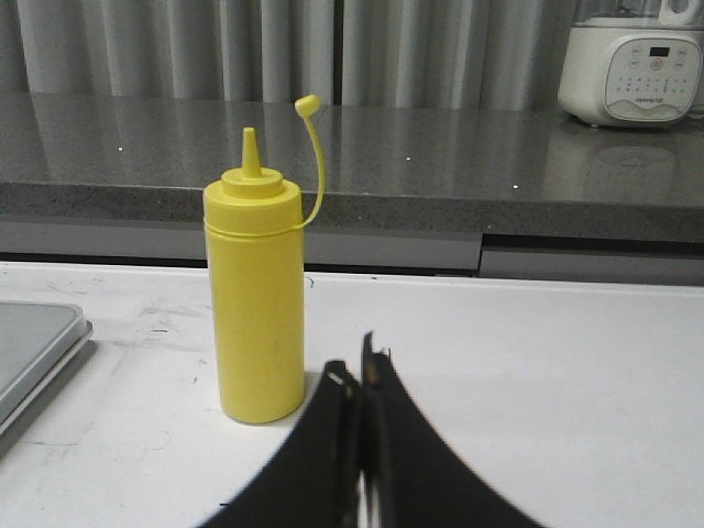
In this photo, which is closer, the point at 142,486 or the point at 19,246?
the point at 142,486

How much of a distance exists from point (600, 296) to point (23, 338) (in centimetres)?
53.0

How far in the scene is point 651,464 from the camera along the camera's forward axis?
35.4 centimetres

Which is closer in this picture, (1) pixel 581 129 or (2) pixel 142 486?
(2) pixel 142 486

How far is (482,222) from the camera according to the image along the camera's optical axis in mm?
568

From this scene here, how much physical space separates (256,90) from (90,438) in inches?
36.40

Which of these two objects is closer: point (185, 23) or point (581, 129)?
point (581, 129)

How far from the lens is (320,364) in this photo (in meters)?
0.448

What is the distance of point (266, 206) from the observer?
12.59 inches

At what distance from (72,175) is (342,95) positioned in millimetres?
654

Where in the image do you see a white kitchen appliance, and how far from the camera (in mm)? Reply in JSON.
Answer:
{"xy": [633, 61], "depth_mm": 850}

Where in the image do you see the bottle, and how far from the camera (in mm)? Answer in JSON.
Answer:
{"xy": [259, 309], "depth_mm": 343}

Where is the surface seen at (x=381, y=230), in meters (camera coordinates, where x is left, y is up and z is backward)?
(-0.035, 0.023, -0.589)

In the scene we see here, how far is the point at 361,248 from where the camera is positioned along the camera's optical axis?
600 millimetres

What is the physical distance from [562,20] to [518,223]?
0.728 metres

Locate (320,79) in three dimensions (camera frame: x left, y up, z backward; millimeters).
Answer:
(58, 354, -1121)

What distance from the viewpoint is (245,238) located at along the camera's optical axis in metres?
0.323

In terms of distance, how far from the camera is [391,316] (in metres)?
0.524

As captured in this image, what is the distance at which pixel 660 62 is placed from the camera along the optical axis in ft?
2.776
